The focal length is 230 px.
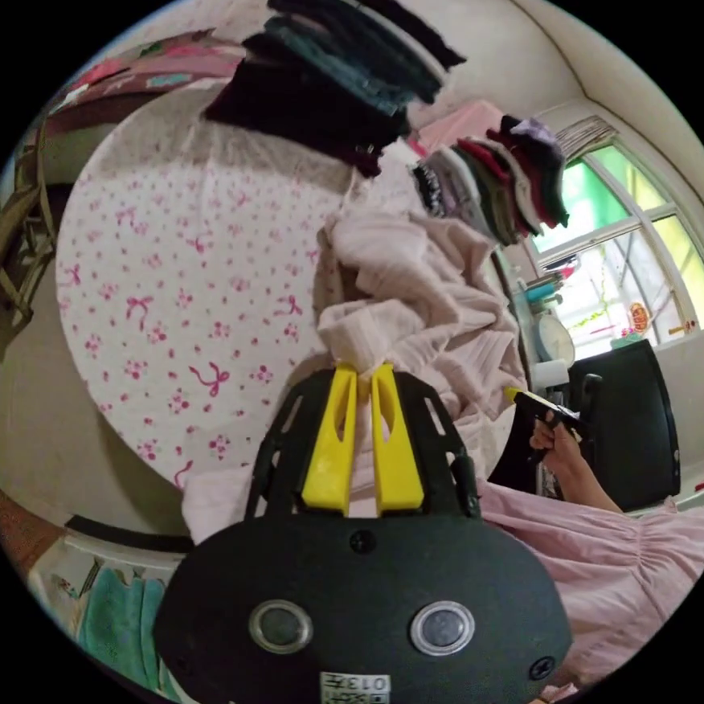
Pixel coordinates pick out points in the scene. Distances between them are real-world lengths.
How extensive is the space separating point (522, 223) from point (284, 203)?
79.7cm

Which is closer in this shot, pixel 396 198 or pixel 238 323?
pixel 238 323

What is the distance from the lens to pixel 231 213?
230 mm

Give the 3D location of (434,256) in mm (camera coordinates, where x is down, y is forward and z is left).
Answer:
(-193, 415, -163)

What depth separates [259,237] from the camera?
0.247 meters

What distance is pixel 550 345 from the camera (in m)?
1.018

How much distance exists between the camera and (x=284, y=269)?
0.258 metres

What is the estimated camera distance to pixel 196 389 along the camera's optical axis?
0.172 metres

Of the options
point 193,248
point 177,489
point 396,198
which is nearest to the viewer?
point 177,489

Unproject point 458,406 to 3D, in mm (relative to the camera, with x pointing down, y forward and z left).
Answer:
(86, 333, -172)

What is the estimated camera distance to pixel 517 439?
29.08 inches

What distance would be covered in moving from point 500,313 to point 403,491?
16.46 inches

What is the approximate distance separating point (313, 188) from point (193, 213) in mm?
210

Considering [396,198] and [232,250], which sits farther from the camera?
[396,198]

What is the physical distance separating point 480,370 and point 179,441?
0.413m

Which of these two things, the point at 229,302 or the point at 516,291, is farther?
the point at 516,291

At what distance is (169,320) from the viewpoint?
169mm

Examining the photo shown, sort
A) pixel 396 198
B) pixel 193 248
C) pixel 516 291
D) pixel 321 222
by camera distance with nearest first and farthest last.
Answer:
pixel 193 248 < pixel 321 222 < pixel 396 198 < pixel 516 291

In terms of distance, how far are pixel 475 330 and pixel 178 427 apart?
441 mm

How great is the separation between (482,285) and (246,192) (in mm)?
531

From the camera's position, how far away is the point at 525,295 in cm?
127.0

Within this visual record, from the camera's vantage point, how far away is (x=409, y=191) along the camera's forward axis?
1.887 feet

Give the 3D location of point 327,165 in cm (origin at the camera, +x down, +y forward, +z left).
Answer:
(-38.1, 37.3, 5.4)
